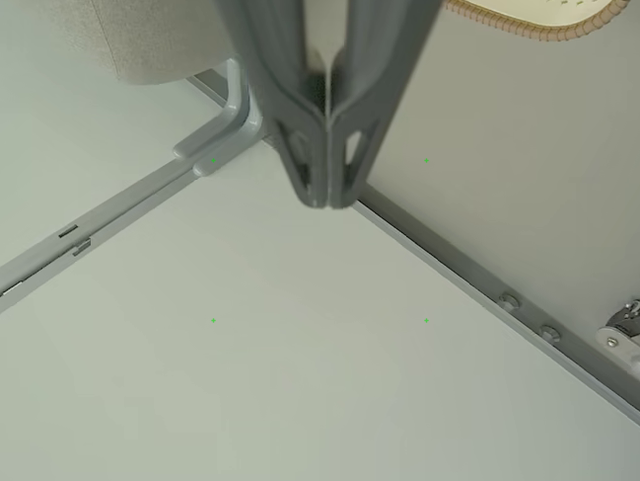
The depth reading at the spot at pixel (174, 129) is 103 centimeters.
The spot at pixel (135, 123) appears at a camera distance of 103 centimeters.
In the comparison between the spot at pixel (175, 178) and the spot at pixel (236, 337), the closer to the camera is the spot at pixel (236, 337).
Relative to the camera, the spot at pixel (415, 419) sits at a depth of 72 centimeters.
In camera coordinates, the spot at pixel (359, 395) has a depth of 74 centimeters.
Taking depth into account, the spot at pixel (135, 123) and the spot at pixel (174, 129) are 8 centimeters apart.
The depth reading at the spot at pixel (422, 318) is 82 centimeters.
